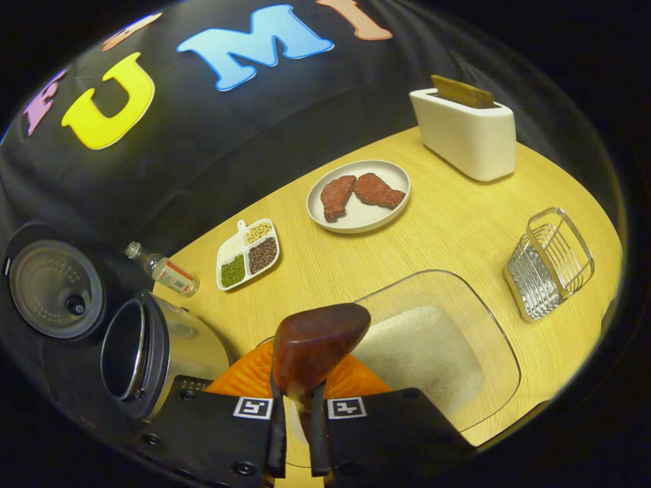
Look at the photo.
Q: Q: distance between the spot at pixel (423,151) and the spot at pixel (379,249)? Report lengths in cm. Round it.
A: 34
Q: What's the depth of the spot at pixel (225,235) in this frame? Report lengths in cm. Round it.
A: 55
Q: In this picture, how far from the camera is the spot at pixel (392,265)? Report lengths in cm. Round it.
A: 31
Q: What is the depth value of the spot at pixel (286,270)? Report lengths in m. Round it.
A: 0.39
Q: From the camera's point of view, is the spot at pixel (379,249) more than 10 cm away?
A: yes
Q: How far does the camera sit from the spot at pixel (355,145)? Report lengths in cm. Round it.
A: 65
